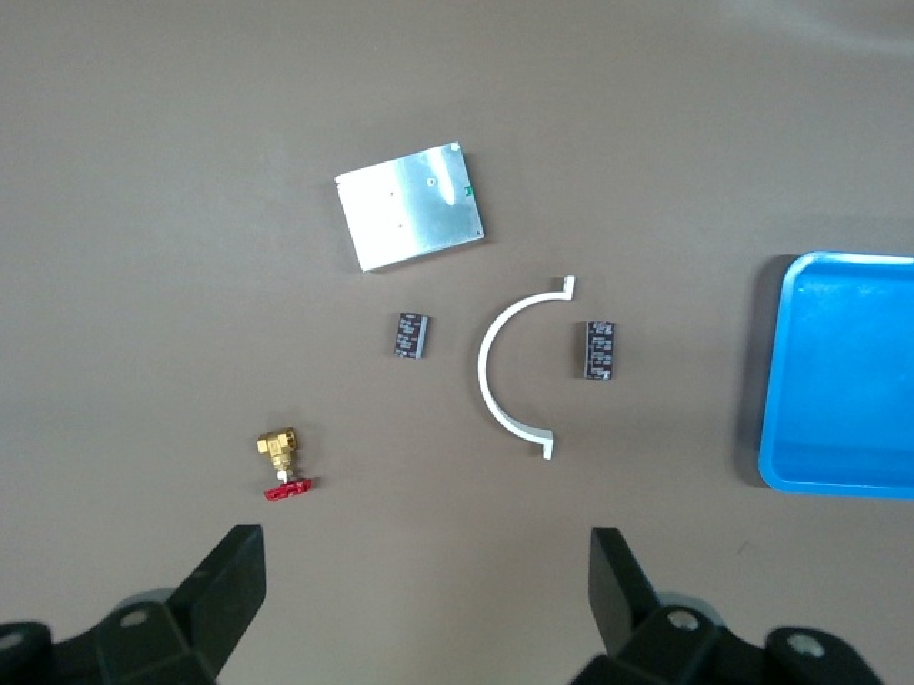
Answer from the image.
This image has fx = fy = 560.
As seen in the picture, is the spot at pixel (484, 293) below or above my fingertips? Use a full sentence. The spot at pixel (484, 293) appears above the fingertips in the picture.
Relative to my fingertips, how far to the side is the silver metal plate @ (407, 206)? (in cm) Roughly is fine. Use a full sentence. Lining my fingers up with the silver metal plate @ (407, 206) takes a sideways move of 4 cm left.
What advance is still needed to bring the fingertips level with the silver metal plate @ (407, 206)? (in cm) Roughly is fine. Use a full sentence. The forward offset of the silver metal plate @ (407, 206) from the gripper's fingertips along the gripper's pointing direction is 41 cm.
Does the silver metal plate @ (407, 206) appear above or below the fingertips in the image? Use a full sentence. In the image, the silver metal plate @ (407, 206) is above the fingertips.
